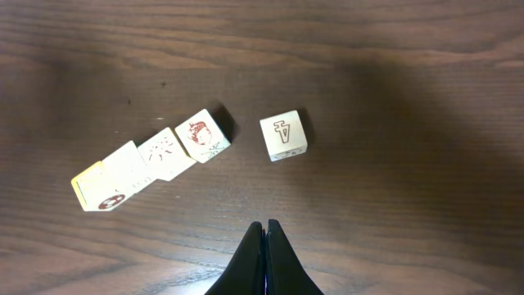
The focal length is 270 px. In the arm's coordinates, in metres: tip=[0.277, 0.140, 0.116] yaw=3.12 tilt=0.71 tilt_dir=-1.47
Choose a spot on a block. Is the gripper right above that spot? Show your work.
Block: pixel (282, 130)
Going straight down, the gripper lands at: (276, 231)
Offset right in the image: about 0.007 m
Offset up in the image: about 0.074 m
Image right, in the arm's axes = (cos(yaw), sin(yaw)) = (cos(3.12), sin(3.12)) = (-1.000, 0.022)
Image up, in the arm's axes = (-sin(yaw), cos(yaw)) = (-0.022, -1.000)
Move = offset right * image right + offset up * image up = 0.007 * (-1.000, 0.022) + 0.074 * (-0.022, -1.000) = (-0.009, -0.074) m
Goal = tip + move = (0.277, 0.140) + (-0.009, -0.074) = (0.268, 0.066) m
Distance to move = sqrt((-0.009)^2 + (-0.074)^2) = 0.075 m
Lined up (within 0.02 m)? 0.075 >= 0.02, so no
